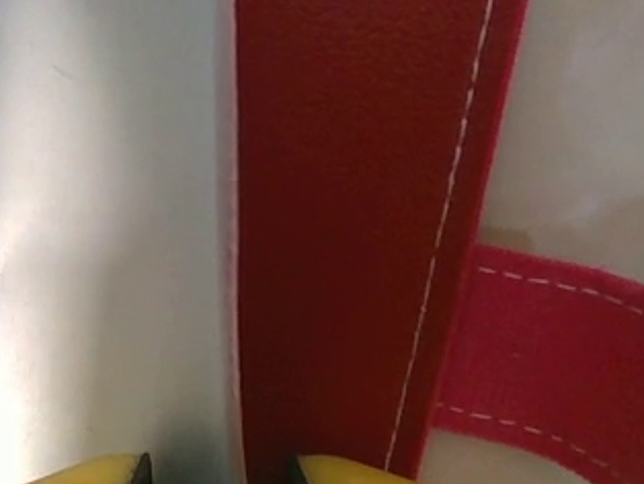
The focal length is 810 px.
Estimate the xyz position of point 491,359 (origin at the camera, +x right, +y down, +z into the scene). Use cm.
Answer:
(1.8, 1.3, 9.2)

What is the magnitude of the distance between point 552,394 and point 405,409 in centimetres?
1.6

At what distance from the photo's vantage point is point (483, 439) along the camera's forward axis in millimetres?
96

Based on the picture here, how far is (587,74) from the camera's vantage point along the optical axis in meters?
0.09

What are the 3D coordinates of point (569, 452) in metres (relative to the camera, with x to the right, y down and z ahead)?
(0.026, 0.023, 0.093)

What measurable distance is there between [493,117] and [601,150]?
0.039ft

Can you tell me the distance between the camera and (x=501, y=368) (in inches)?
3.64

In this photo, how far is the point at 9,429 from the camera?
0.10m

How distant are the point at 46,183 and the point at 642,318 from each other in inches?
2.63

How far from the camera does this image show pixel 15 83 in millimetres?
89

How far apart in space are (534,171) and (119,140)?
46 mm

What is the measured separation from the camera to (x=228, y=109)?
88 millimetres

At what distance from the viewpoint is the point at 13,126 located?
0.09 meters

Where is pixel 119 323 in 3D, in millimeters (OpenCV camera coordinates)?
(-24, 10, 94)

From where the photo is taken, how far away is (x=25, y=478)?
0.10 metres

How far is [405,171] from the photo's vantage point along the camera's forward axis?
8.9cm

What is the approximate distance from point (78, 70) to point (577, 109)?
54 millimetres

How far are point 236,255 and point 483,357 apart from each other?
29 mm
